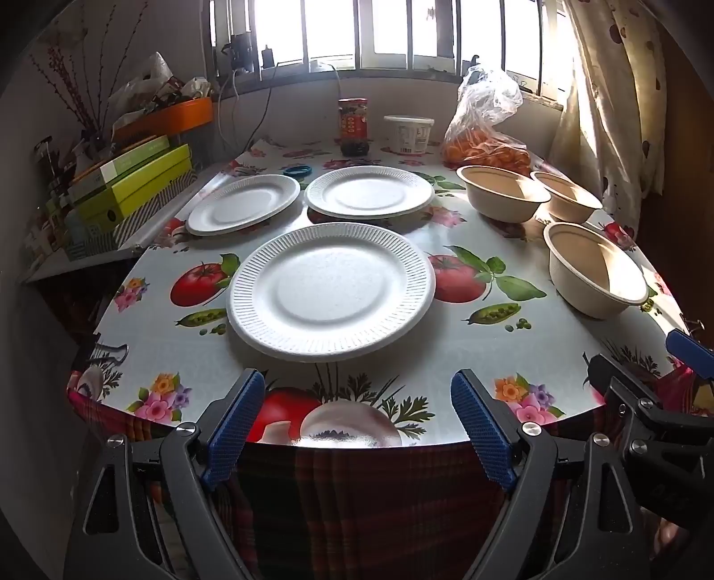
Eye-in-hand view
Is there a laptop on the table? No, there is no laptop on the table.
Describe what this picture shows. A gripper with blue pads is in front of a table with a fruit, vegetable and flower patterned cloth, set with white plates and beige bowls, with a bright window behind it.
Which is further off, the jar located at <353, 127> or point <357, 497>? jar located at <353, 127>
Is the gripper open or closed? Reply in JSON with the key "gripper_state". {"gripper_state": "open"}
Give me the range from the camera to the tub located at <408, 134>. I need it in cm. 52.4
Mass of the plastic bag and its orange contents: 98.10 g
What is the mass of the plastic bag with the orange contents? The plastic bag and its orange contents have a mass of 98.10 g.
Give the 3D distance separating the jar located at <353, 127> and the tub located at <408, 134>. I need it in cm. 12.4
